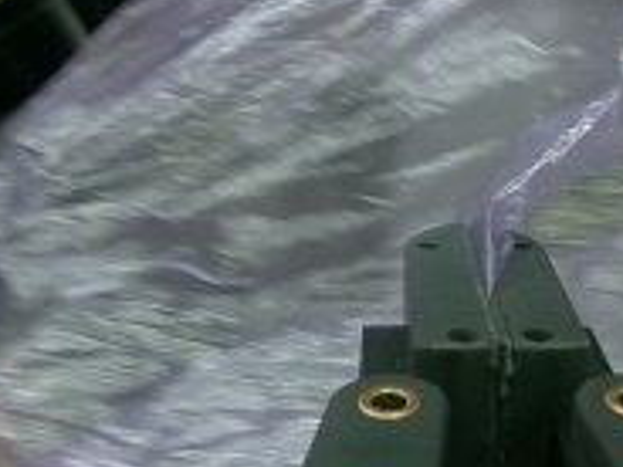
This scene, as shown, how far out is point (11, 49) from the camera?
6.709 ft

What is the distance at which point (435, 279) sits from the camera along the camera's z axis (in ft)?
0.318

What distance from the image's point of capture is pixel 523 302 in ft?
0.299

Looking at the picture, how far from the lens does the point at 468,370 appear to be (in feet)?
0.267

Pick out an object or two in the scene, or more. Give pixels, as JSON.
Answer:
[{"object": "bag", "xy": [336, 126]}]

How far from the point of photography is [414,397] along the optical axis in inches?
2.92
